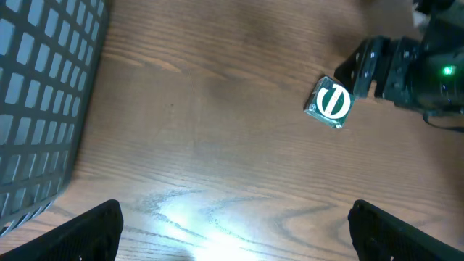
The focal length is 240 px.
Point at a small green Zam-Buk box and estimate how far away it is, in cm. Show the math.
Location: (330, 101)
Edges: (313, 92), (349, 112)
Span in the image = √((349 - 313)² + (112 - 92)²) = 41 px
True span ≈ 6.6 cm
Distance = focal length · true span / span in the image = 240 · 6.6 / 41 = 38.6 cm
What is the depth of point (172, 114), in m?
0.374
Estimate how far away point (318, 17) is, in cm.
40.9
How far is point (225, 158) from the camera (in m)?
0.377
